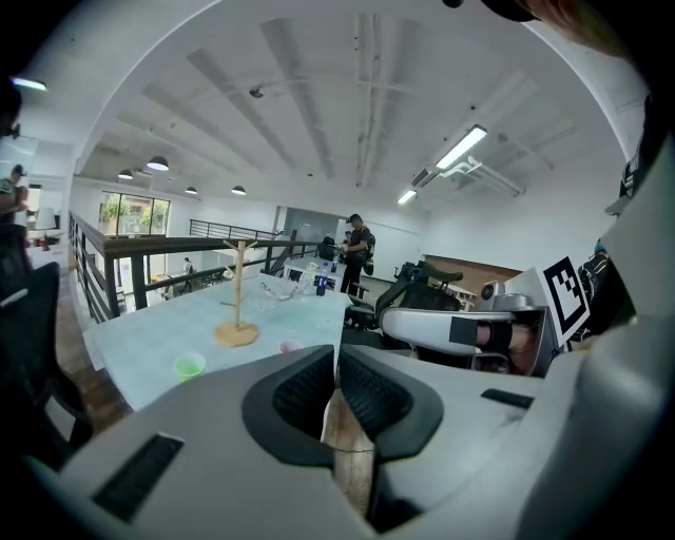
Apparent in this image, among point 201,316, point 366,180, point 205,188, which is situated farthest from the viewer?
point 205,188

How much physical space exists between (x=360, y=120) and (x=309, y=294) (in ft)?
10.870

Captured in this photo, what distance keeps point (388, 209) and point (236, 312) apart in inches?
242.12

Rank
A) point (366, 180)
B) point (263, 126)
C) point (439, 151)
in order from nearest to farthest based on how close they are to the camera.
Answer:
1. point (439, 151)
2. point (263, 126)
3. point (366, 180)

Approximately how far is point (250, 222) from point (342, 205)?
3.908m

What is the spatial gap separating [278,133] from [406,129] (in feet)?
10.584

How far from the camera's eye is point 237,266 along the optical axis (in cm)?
47.5

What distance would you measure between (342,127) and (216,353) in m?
4.197

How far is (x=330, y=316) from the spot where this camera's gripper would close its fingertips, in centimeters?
77.9

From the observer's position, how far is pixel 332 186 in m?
5.798

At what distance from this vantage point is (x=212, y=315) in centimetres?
57.5

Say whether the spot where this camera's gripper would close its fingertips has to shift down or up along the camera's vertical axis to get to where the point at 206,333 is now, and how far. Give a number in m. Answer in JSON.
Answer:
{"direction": "down", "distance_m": 0.192}

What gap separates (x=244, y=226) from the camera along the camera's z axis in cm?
626.8

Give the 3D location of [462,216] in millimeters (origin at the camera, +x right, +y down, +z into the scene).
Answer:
(3455, -1348, 3581)

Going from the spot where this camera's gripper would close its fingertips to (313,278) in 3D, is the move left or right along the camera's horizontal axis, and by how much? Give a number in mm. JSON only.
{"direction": "left", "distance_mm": 154}

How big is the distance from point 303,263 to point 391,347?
1.731 meters

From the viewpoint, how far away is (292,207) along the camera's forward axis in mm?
6080

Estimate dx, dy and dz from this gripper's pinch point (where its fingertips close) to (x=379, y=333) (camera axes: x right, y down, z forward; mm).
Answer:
(405, 584, 1303)

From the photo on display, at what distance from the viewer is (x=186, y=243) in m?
0.734

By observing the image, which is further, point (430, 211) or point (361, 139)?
point (430, 211)

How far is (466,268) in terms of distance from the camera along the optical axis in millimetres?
3266

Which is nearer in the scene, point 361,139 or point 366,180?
point 361,139

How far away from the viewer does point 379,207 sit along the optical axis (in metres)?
5.726

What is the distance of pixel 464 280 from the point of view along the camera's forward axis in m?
3.281

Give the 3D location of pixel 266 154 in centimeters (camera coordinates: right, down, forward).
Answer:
(-234.3, -380.9, 455.5)

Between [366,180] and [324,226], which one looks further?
[324,226]

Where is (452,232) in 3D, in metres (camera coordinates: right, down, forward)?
(3.384, -0.970, 3.954)
